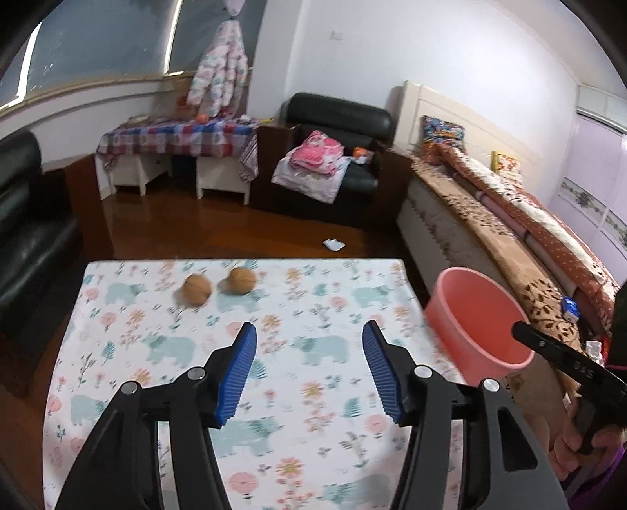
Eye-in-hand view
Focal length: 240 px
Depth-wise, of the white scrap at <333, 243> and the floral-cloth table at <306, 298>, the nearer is the floral-cloth table.
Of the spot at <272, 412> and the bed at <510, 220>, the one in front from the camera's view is the spot at <272, 412>.
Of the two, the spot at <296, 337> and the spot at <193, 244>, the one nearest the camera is the spot at <296, 337>.
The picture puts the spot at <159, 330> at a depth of 9.2 inches.
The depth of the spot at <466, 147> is 61.9 inches.
